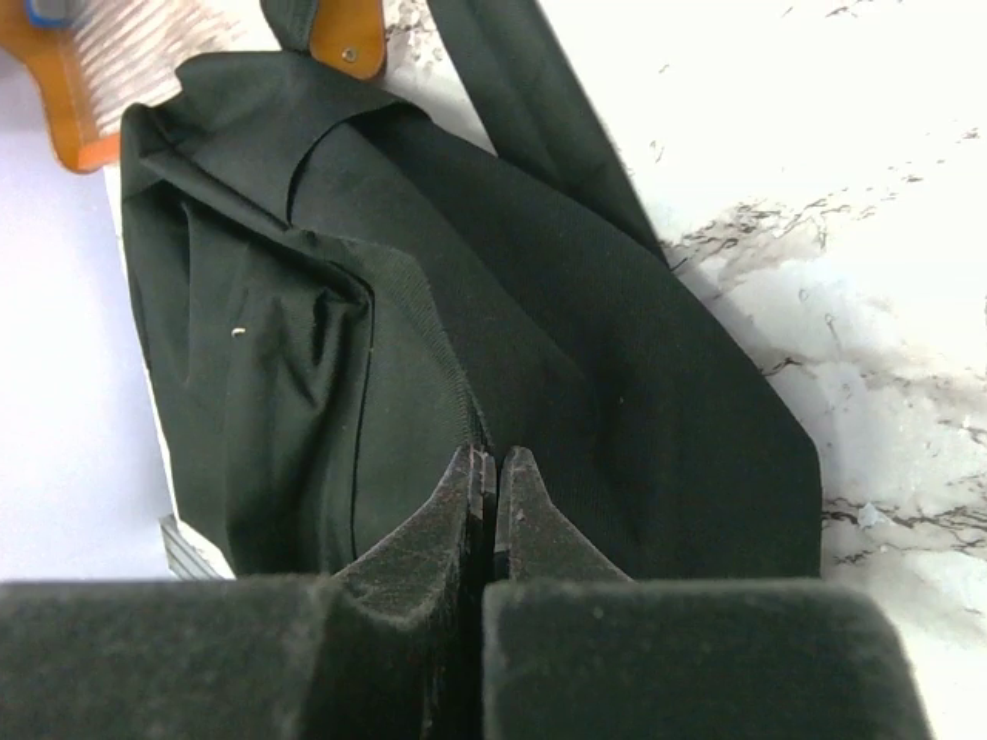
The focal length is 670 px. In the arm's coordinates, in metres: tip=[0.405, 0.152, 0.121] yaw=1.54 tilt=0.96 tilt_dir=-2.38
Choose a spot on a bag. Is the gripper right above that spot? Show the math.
Bag: at (401, 242)
Spot straight below the gripper: (685, 391)
Gap right in the picture ≈ -0.069 m
Gap up in the picture ≈ 0.043 m
Picture right, in the arm's axes = (cos(yaw), sin(yaw)) = (cos(1.54), sin(1.54)) = (0.031, 1.000)
Picture up, in the arm's axes = (-sin(yaw), cos(yaw)) = (-1.000, 0.031)
Move = gap right × picture right + gap up × picture up = -0.069 × (0.031, 1.000) + 0.043 × (-1.000, 0.031) = (-0.045, -0.068) m
Goal = tip + move = (0.405, 0.152) + (-0.045, -0.068) = (0.360, 0.084) m
Distance to move = √((-0.045)² + (-0.068)²) = 0.082 m
Lined up (within 0.02 m)? 0.082 ≥ 0.02, so no
